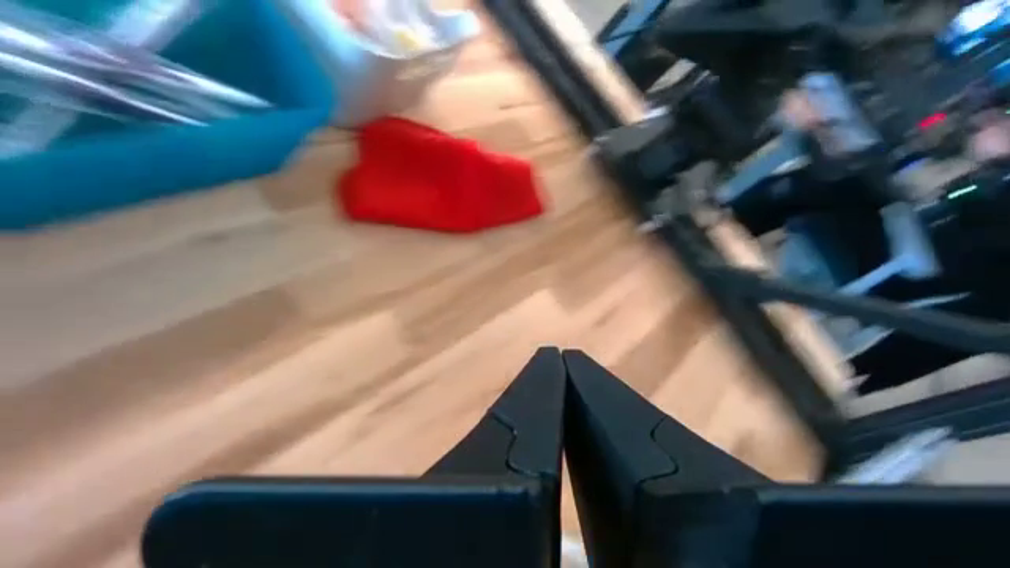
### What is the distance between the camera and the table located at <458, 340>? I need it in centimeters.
36.6 centimeters

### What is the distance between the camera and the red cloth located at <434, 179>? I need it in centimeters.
40.0 centimeters

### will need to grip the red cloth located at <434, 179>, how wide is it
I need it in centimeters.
8.0 centimeters

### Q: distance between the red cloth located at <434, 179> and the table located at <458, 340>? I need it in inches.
5.1 inches

